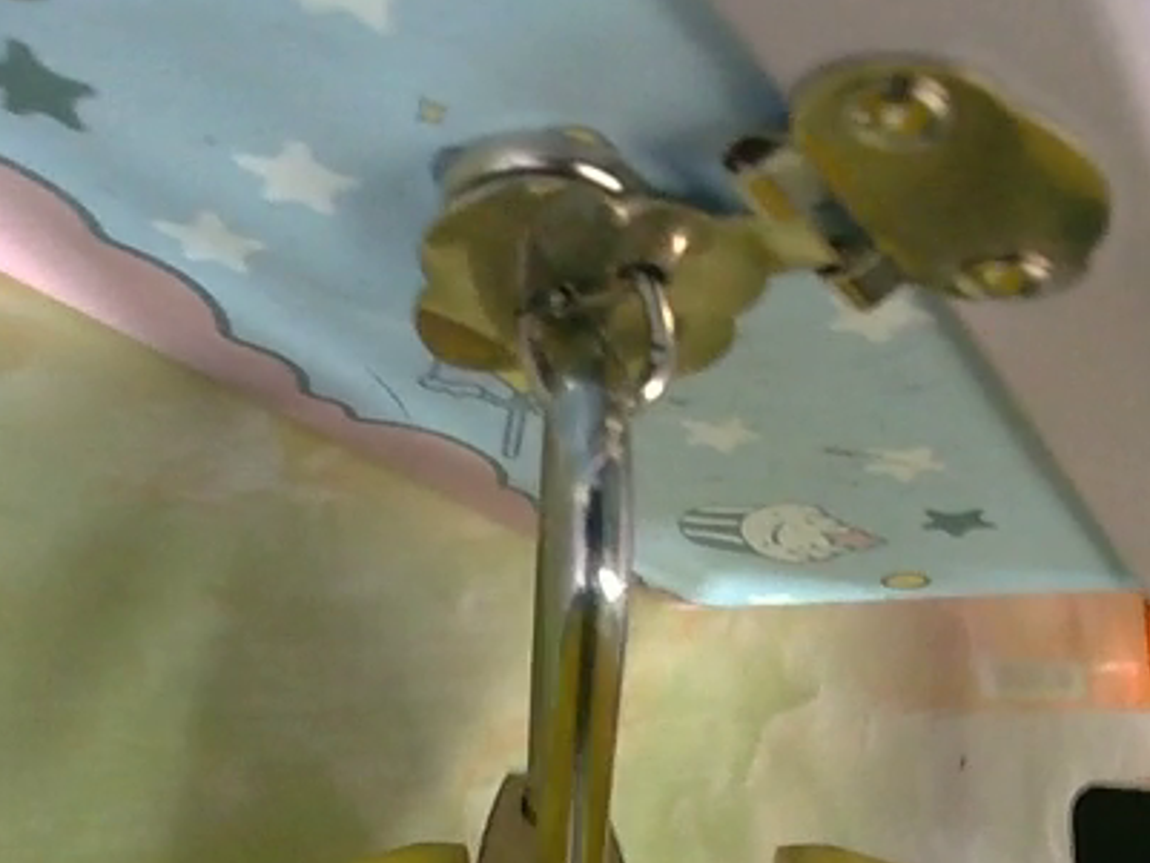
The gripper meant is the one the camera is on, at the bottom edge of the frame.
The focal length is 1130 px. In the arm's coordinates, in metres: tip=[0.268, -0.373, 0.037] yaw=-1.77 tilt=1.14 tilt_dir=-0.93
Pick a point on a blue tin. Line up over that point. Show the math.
Blue tin: pixel (265, 78)
Spot straight below the gripper: (415, 817)
Error right in the picture ~ -0.051 m
Error up in the picture ~ 0.040 m
Picture right, in the arm's axes = (cos(yaw), sin(yaw)) = (cos(-1.77), sin(-1.77)) = (-0.198, -0.980)
Picture up, in the arm's axes = (-sin(yaw), cos(yaw)) = (0.980, -0.198)
Move = error right * picture right + error up * picture up = -0.051 * (-0.198, -0.980) + 0.040 * (0.980, -0.198) = (0.049, 0.042) m
Target = tip + move = (0.268, -0.373) + (0.049, 0.042) = (0.317, -0.331) m
Length of the move = sqrt(0.049**2 + 0.042**2) = 0.065 m
Lined up already (within 0.02 m)? 0.065 >= 0.02, so no
